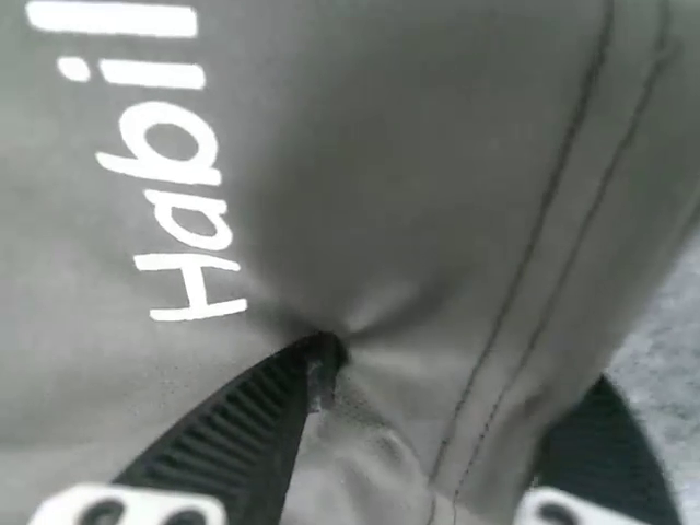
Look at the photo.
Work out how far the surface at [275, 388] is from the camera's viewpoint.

105 mm

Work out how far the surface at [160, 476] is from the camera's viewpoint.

81 mm

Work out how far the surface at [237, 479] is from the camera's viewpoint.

83 mm

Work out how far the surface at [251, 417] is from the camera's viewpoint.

96 mm

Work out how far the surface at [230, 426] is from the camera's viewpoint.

93 mm

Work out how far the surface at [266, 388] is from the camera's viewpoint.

104 mm

